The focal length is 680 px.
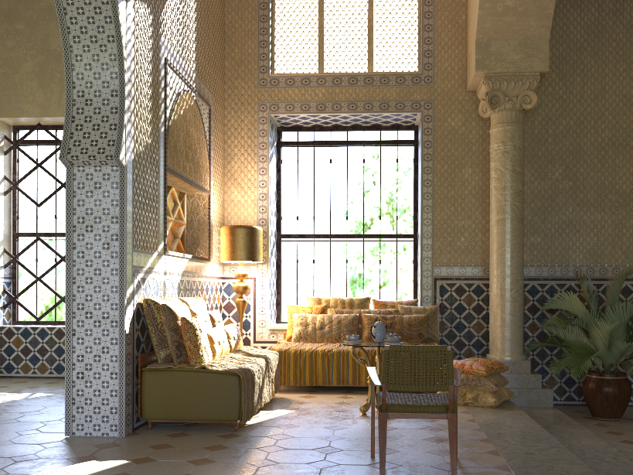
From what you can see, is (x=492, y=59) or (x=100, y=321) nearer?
(x=100, y=321)

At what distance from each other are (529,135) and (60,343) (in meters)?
9.57

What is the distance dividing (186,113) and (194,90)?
0.60 meters

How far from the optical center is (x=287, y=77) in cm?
1303

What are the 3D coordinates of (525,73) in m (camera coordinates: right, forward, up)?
(3.50, 11.58, 2.72)

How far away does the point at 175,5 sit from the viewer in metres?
10.1

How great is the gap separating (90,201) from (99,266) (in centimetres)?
75

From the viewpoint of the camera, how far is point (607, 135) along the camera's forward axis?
12.4 metres

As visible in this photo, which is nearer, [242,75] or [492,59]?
[492,59]

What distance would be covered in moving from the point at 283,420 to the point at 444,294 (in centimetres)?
478

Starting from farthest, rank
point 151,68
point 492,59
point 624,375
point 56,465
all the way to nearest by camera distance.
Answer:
point 492,59, point 624,375, point 151,68, point 56,465

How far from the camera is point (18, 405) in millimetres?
9931

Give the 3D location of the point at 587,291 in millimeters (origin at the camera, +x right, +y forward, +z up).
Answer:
(4502, 11198, -889)

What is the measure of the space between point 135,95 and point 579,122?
26.3 ft

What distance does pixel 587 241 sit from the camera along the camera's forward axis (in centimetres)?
1227

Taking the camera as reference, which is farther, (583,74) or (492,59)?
(583,74)

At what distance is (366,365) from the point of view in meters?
9.21

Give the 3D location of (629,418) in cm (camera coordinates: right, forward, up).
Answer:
(510, 1081, -294)

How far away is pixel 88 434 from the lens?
7775 mm

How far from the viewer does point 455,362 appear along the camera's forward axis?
10.2 meters

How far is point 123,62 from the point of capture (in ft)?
26.2

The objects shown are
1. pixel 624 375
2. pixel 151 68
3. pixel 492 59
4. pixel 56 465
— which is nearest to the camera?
pixel 56 465

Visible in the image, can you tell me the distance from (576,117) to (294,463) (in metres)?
8.84
